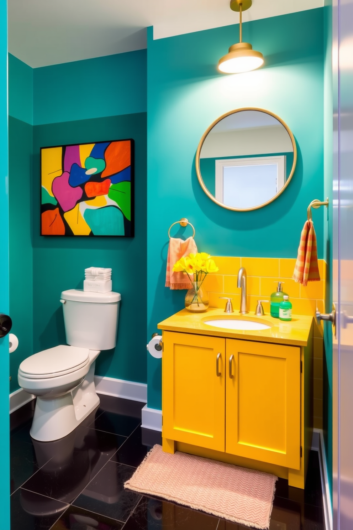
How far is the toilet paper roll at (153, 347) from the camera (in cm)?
218.0
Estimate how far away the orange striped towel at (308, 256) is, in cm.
185.6
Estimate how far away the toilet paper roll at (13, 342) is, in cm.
194.3
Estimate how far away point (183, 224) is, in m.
2.295
